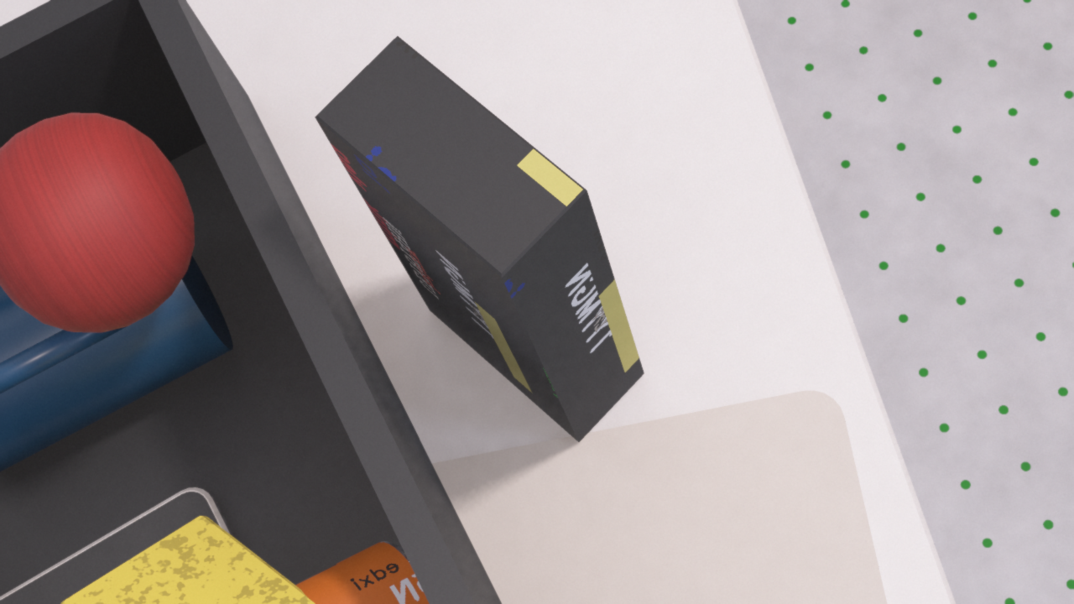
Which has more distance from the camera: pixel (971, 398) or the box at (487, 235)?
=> pixel (971, 398)
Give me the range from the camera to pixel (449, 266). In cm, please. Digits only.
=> 61.1
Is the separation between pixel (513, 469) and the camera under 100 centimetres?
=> Yes
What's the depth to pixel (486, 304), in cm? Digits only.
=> 61.4
